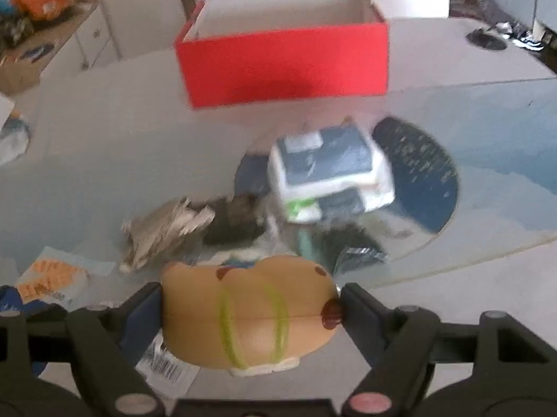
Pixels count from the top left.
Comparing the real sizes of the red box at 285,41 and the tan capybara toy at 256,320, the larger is the red box.
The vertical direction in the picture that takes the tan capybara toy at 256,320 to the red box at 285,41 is up.
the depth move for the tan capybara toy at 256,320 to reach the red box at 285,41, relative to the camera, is farther
